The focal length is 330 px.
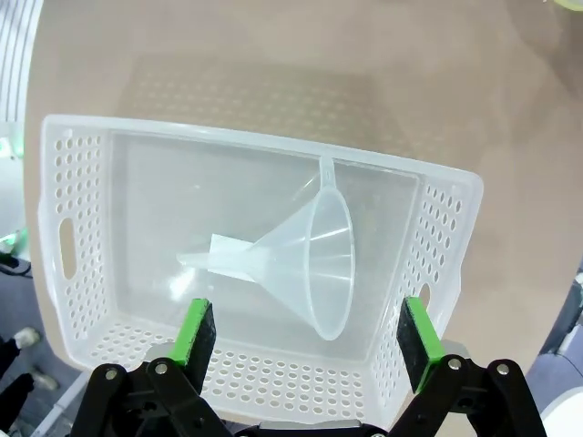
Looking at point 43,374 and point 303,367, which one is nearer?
point 303,367

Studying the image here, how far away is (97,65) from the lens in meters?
0.231

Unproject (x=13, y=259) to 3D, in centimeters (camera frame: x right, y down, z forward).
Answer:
(-51.2, 6.5, 44.2)

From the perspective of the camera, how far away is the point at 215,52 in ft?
0.740

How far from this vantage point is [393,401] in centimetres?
22.1

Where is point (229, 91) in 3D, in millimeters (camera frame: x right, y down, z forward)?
(-49, -101, 234)

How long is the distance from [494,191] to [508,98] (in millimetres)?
80

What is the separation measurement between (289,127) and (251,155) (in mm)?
36

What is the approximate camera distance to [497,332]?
0.276 meters

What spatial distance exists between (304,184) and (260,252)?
6.5cm

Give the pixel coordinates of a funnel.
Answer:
[314,255]

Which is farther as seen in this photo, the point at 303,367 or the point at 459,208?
the point at 303,367

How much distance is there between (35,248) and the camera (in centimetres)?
28.9

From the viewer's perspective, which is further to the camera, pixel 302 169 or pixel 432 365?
pixel 302 169

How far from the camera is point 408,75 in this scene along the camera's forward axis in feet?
0.723

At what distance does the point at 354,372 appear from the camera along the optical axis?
0.287 m

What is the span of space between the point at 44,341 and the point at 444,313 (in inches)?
85.25

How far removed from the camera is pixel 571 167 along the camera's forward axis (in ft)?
0.737
